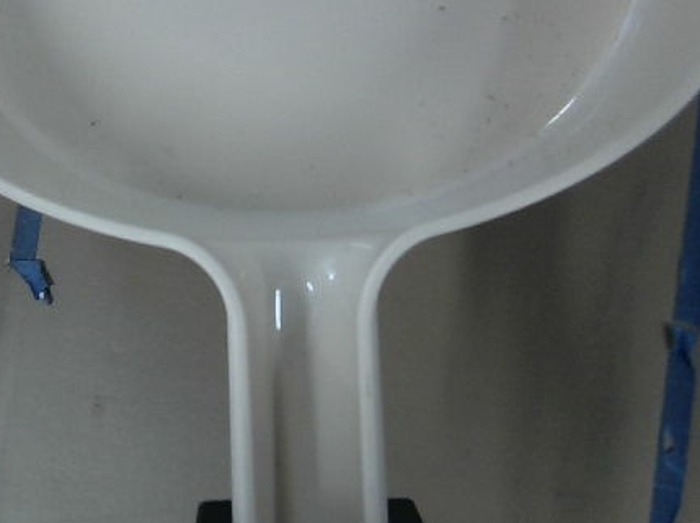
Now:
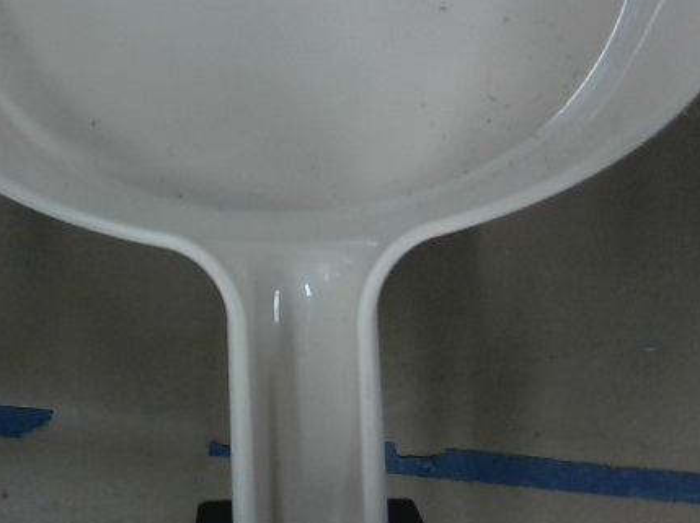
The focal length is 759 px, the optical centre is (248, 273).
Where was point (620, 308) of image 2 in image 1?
hidden
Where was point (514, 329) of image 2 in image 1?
hidden
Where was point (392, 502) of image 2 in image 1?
on the gripper
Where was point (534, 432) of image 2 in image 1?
out of view
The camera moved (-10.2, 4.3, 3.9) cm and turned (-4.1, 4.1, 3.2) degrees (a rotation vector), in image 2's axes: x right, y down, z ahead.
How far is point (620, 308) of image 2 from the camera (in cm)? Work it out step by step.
Match in image 1: hidden, so can't triangulate
Depth: about 23.9 cm
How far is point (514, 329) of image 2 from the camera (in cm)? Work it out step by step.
Match in image 1: hidden, so can't triangulate
Depth: about 24.0 cm
